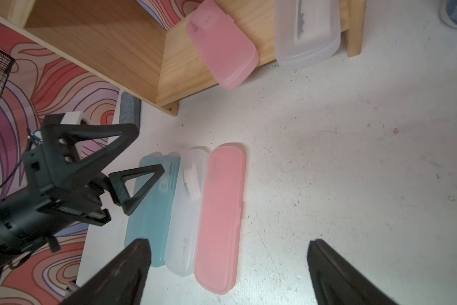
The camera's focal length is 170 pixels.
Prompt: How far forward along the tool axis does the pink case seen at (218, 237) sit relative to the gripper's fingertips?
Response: Still 133 millimetres.

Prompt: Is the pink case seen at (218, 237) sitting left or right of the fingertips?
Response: Going by the photo, left.

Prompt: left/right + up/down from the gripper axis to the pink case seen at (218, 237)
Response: Go 23 millimetres to the left and 159 millimetres down.

